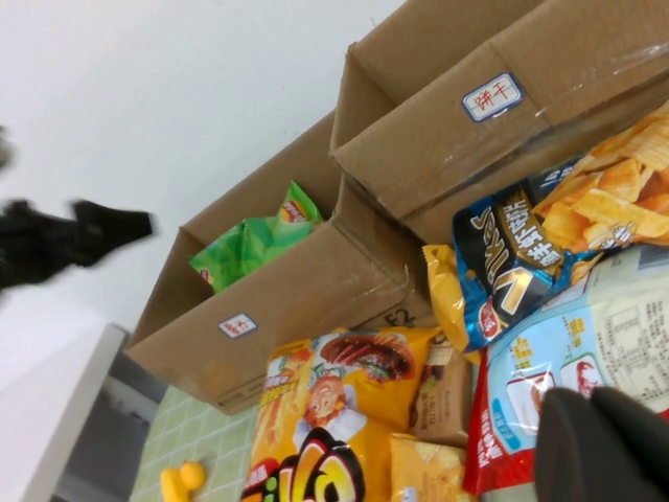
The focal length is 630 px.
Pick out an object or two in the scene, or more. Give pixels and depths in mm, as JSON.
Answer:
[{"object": "white-and-red bag", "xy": [586, 356], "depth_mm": 386}]

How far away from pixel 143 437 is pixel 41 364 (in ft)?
0.794

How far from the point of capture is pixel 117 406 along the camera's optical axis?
1074 millimetres

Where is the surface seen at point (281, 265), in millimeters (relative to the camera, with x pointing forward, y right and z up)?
(567, -45, 1)

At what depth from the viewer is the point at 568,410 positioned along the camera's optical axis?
0.342 ft

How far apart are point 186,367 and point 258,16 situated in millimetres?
377

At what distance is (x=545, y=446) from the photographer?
113 millimetres

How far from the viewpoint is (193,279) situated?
2.733 feet

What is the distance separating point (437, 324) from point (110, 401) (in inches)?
27.70

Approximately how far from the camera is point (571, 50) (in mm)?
432

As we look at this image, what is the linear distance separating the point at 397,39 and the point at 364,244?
21.8 cm

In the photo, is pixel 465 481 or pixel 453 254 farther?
pixel 453 254

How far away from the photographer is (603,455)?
0.297 ft

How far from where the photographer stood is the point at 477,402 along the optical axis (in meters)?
0.450

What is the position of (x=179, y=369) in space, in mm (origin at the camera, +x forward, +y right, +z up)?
(686, -165, -112)

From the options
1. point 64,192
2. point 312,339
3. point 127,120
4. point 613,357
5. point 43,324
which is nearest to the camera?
point 613,357

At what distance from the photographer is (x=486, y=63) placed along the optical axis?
1.462ft

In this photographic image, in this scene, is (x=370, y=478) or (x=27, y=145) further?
(x=27, y=145)
